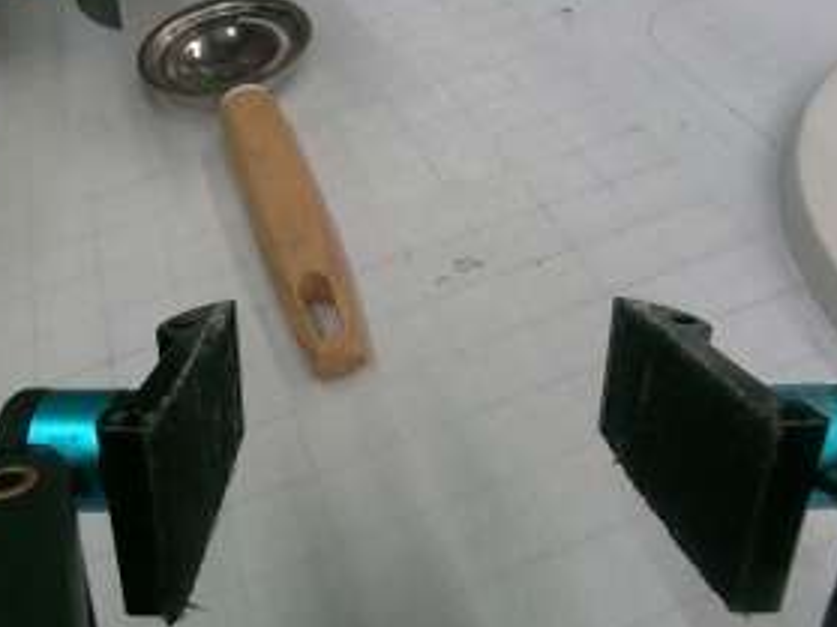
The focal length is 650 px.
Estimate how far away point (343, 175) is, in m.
0.232
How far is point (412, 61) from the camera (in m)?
0.268
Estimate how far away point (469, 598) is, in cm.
14.3
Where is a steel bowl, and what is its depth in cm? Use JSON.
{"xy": [223, 43], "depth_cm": 27.9}
